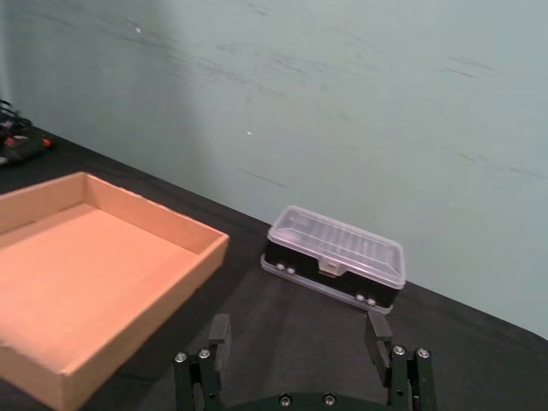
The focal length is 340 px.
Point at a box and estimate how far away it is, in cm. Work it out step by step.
Pixel: (343, 261)
Opposite edges: (268, 234), (404, 284)
Span in the image = sqrt((404 - 268)^2 + (284 - 234)^2) = 145 px
True span ≈ 15.3 cm
Depth = focal length * true span / span in the image = 340 * 15.3 / 145 = 35.9 cm
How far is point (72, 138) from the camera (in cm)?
93.2
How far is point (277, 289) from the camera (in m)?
0.36
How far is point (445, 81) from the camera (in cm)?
57.0
